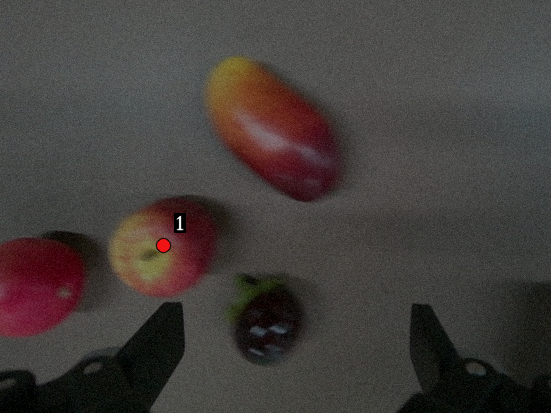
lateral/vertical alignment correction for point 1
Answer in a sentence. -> To point right at point 1, I need to shift 9.8 centimeters to the left and 0.8 centimeters up.
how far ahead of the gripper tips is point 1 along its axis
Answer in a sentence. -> Only counting the approach direction, point 1 is forward of the fingertip plane by 10.0 centimeters.
